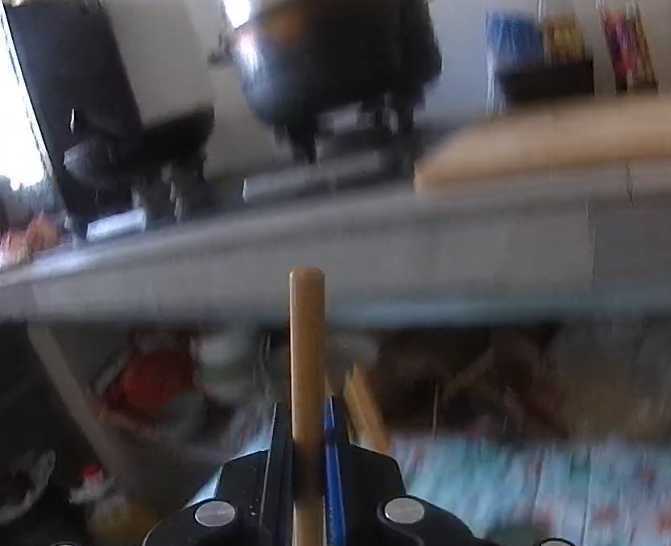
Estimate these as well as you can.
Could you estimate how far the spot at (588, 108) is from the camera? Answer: roughly 48.2 cm
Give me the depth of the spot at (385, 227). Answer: roughly 37.8 cm
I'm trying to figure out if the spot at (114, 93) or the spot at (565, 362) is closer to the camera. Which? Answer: the spot at (565, 362)
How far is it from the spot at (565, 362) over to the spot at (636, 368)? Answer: roughly 9.7 cm
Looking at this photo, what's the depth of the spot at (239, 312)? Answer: roughly 49.7 cm
